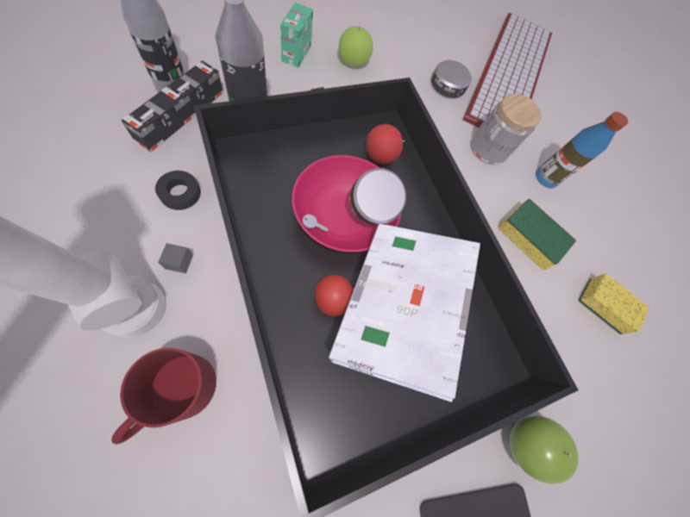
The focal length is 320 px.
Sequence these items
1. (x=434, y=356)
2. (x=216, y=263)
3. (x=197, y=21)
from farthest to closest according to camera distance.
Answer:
(x=197, y=21) → (x=216, y=263) → (x=434, y=356)

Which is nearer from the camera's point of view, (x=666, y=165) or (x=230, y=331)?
(x=230, y=331)

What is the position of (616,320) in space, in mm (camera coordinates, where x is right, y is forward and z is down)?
(472, 564, 107)

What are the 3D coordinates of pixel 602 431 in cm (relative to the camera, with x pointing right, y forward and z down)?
(40.7, 51.3, 27.4)

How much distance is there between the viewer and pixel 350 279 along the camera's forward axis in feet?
1.76

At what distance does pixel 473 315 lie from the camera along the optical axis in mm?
547

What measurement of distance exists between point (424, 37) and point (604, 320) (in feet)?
2.43

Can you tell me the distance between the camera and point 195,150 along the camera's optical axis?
58.2cm

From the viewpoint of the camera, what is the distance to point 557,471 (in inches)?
16.26

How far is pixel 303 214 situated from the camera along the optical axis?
53.6 cm

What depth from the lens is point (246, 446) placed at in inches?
16.95

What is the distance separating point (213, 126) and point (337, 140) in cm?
22.7

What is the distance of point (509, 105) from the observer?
0.59 metres

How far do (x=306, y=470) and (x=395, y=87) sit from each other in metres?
0.66

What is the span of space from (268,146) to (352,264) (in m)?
0.28

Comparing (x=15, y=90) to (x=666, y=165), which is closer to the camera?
(x=15, y=90)

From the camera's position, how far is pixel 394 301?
430 millimetres
